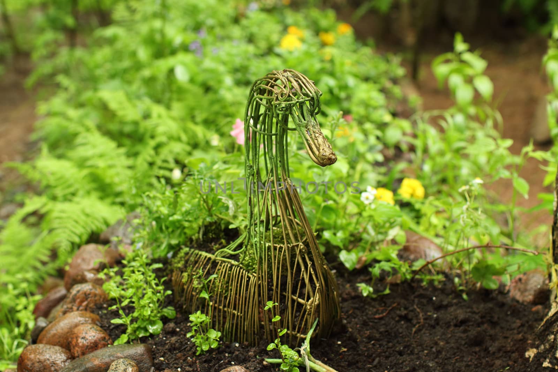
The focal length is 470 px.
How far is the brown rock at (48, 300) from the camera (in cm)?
263.7
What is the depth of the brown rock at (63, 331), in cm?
214.8
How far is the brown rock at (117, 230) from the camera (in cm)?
286.3
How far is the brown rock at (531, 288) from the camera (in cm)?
244.1
